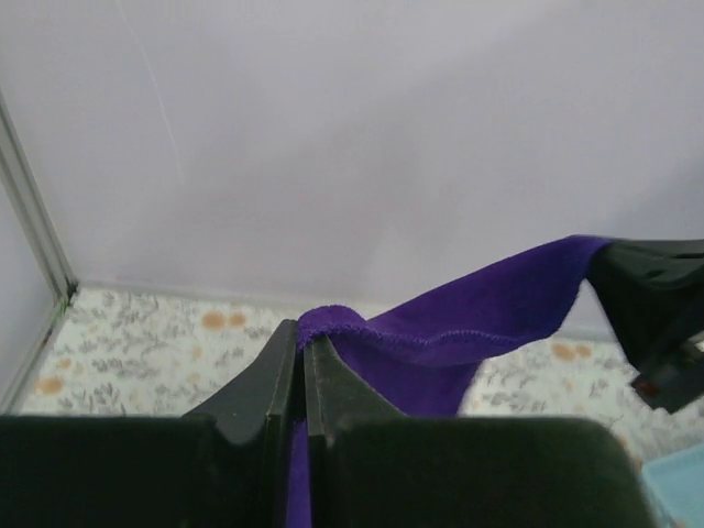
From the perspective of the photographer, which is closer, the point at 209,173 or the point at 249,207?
the point at 209,173

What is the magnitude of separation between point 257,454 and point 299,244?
70.8 cm

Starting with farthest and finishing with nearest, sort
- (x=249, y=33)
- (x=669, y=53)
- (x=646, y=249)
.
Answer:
(x=669, y=53), (x=249, y=33), (x=646, y=249)

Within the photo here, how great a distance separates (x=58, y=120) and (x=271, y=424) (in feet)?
2.203

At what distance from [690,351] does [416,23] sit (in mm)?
446

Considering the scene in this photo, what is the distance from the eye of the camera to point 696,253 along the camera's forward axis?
23.9 cm

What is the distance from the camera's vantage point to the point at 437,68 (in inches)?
22.31

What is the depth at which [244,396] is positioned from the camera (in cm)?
8.4

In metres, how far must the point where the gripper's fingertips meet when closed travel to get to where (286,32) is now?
0.480

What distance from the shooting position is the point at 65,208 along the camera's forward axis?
68.5 cm

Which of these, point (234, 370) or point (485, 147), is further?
point (234, 370)

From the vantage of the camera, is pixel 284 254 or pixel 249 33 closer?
pixel 249 33

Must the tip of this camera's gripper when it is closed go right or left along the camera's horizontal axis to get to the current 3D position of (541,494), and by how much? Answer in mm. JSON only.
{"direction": "right", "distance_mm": 29}

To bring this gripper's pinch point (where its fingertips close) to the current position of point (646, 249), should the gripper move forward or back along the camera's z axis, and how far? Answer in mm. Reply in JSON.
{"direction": "forward", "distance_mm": 113}

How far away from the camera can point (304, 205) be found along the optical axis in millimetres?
693

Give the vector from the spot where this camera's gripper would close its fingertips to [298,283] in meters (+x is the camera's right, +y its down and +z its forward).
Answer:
(-0.077, 0.012, 0.659)

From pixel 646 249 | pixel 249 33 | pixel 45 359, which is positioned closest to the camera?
pixel 646 249

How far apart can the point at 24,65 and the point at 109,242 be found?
0.936 feet

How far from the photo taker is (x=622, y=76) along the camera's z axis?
584 millimetres

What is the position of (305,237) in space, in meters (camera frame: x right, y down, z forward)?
(-0.075, -0.042, 0.736)

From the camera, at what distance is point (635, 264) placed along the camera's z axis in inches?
10.06

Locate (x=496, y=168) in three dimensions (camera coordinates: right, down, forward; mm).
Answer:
(194, -129, 662)

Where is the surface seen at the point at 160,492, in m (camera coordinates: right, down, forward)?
(-0.012, 0.015, 0.029)

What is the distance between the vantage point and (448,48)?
0.553 meters

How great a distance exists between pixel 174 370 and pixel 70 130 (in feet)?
1.223

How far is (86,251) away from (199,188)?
250mm

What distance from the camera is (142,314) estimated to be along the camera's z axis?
2.505 ft
